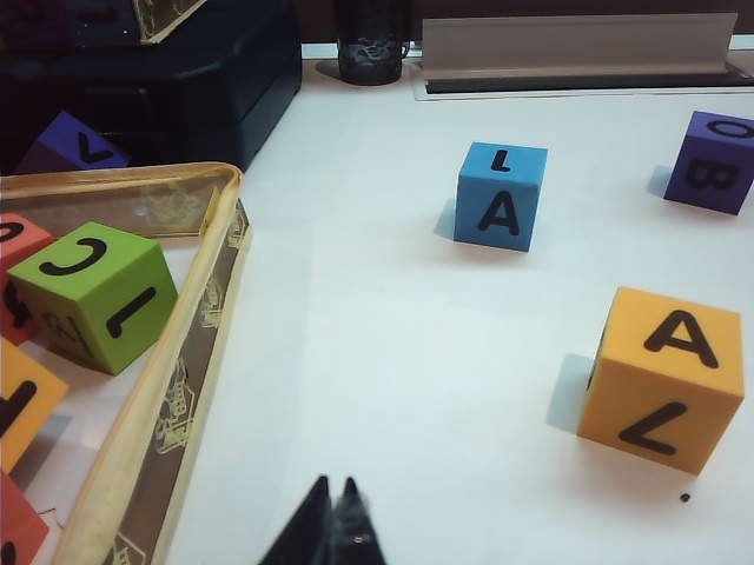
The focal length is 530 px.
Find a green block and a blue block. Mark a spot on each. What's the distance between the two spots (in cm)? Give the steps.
Green block: at (98, 288), depth ~ 24.7 cm
Blue block: at (501, 175), depth ~ 33.0 cm
Difference in the image plane ~ 21.5 cm
Depth difference = 33.0 - 24.7 = 8.3 cm
Straight-line distance = sqrt(difference in the image plane**2 + depth difference**2) = sqrt(21.5**2 + 8.3**2) = 23.0 cm
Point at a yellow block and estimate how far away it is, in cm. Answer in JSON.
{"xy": [666, 381], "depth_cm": 20.3}
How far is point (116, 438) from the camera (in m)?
0.183
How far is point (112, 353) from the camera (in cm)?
26.5
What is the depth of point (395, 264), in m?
0.346
